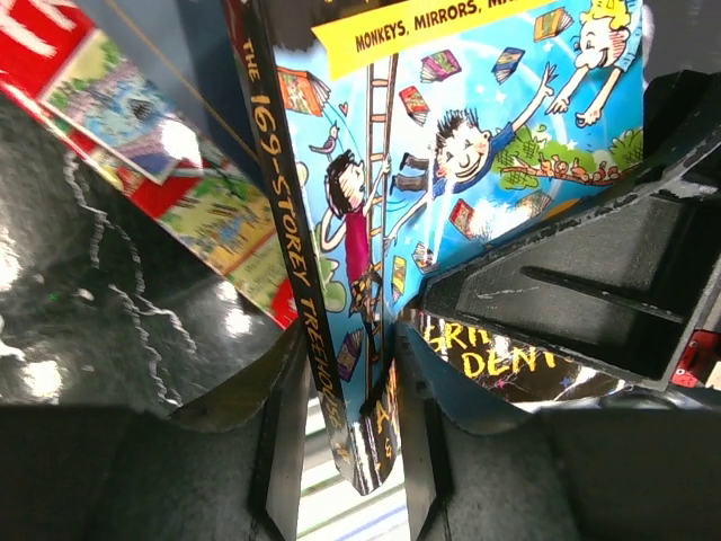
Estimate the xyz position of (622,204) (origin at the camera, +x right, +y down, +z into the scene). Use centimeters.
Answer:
(7.7, -2.1, 12.8)

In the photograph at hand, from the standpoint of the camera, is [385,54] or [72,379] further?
[72,379]

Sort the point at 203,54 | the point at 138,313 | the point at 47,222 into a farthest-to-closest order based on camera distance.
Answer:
the point at 138,313
the point at 47,222
the point at 203,54

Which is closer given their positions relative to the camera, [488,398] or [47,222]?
[488,398]

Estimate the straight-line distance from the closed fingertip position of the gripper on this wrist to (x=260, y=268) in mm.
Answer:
49

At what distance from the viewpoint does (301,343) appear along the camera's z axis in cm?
11.8

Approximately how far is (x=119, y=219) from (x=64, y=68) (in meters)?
0.052

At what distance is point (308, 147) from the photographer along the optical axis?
0.307ft

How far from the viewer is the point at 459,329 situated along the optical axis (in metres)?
0.152

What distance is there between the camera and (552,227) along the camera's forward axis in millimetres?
138

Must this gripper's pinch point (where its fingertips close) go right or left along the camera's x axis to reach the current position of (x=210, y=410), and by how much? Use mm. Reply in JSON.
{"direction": "left", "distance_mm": 24}

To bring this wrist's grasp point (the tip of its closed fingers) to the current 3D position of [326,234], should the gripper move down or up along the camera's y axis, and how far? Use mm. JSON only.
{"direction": "up", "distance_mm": 29}

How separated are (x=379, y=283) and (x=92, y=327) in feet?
0.378

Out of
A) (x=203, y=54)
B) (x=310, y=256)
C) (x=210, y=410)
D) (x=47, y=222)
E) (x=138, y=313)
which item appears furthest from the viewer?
(x=138, y=313)

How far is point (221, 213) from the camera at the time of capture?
0.520 feet

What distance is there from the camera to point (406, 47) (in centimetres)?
10.8

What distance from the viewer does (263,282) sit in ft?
0.574

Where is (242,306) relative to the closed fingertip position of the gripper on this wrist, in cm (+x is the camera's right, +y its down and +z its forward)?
(-5.0, -0.6, 4.1)

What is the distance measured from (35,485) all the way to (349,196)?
8.6 centimetres

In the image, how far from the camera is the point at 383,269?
0.128 m

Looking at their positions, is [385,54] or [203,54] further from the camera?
[203,54]

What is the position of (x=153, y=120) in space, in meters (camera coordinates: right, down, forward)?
(-0.066, -0.049, 0.139)

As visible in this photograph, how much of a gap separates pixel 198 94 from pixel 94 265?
77mm

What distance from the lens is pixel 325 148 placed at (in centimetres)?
9.7

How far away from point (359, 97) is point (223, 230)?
81 millimetres

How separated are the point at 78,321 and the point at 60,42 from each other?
0.094 meters

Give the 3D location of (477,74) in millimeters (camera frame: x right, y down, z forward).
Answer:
(32, -56, 123)
